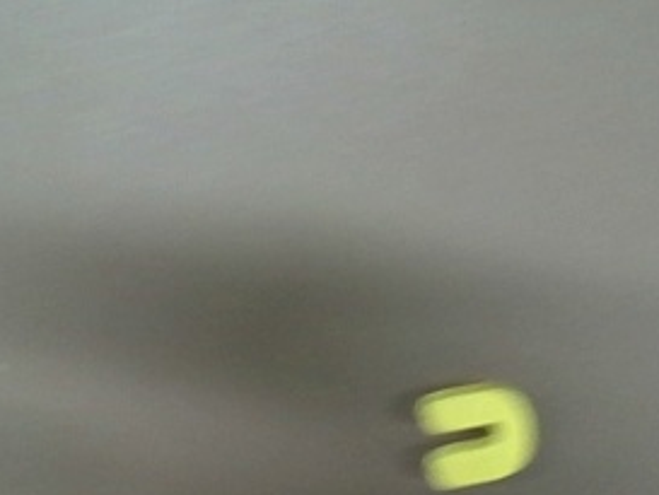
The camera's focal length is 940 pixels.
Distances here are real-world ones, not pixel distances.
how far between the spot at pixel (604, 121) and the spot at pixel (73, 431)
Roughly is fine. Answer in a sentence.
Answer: Measured point to point, the spot at pixel (604, 121) and the spot at pixel (73, 431) are 6 inches apart.
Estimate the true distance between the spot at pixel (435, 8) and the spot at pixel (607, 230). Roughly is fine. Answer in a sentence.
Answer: The actual distance between the spot at pixel (435, 8) and the spot at pixel (607, 230) is close to 3 inches.
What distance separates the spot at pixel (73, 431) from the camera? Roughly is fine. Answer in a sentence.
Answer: The distance from the camera to the spot at pixel (73, 431) comes out to 9 inches.
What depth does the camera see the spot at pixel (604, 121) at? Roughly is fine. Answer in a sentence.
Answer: The depth at the spot at pixel (604, 121) is 9 inches.
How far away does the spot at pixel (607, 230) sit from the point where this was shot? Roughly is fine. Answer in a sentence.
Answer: The estimated depth of the spot at pixel (607, 230) from the camera is 9 inches.
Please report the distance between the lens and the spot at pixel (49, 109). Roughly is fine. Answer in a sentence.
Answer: The spot at pixel (49, 109) lies at roughly 9 inches from the camera.
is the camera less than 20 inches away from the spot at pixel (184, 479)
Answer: yes
